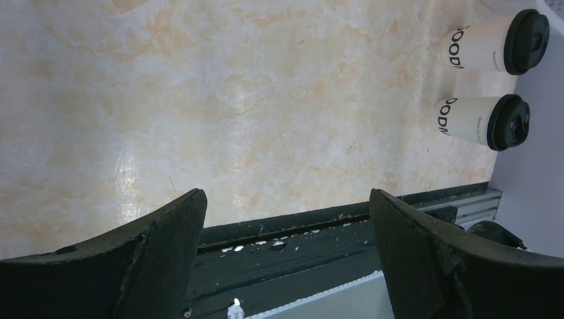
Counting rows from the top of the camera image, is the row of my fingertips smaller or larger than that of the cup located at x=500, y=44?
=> larger
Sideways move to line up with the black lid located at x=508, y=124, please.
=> right by 0.329 metres
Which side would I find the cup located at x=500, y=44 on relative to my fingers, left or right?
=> right
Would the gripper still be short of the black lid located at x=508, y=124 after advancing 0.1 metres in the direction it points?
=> yep
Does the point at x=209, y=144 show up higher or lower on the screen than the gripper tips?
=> higher
